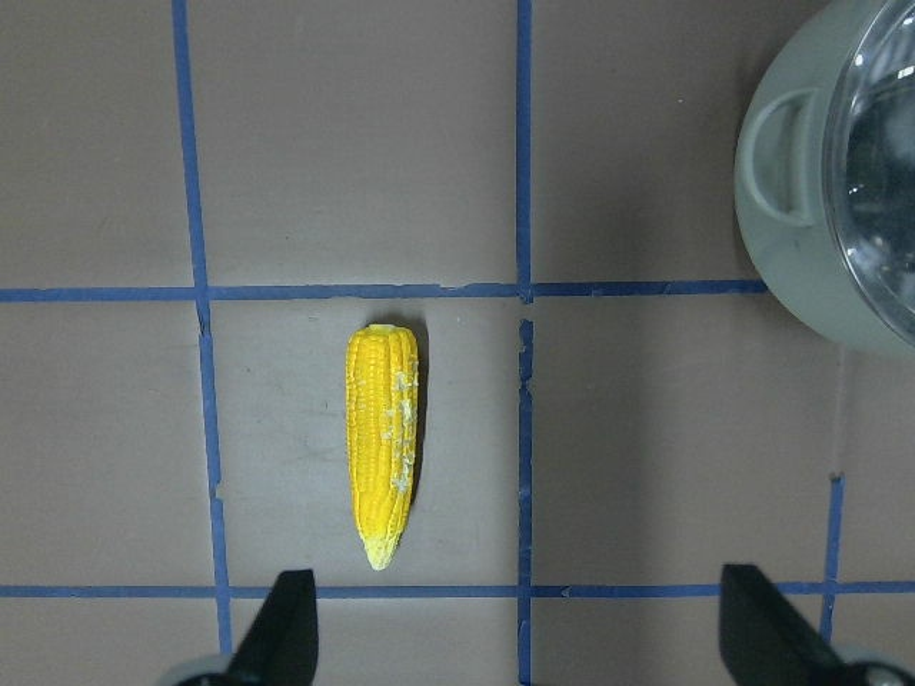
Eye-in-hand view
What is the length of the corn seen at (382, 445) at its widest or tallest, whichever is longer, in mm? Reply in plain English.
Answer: Judging from the image, the corn seen at (382, 445) is about 182 mm long.
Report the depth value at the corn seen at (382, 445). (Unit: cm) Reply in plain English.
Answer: The corn seen at (382, 445) appears at a camera distance of 45.9 cm.
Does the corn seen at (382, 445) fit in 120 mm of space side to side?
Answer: yes
